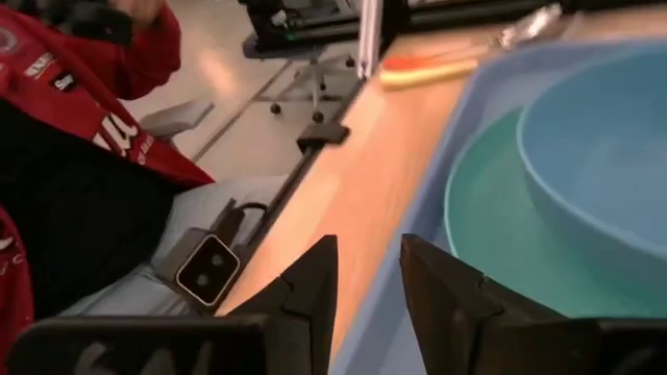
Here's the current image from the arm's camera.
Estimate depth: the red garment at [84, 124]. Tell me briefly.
Maybe 0.536 metres.
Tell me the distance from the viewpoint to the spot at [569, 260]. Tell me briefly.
Looks like 0.197 metres.
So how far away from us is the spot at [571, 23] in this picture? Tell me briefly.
Roughly 0.375 metres from the viewpoint.
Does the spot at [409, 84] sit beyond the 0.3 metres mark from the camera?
Yes.
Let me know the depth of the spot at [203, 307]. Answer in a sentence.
I'd estimate 0.249 metres.
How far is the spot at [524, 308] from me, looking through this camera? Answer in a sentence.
The depth is 0.060 metres.
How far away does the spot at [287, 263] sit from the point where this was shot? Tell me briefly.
Looks like 0.273 metres.
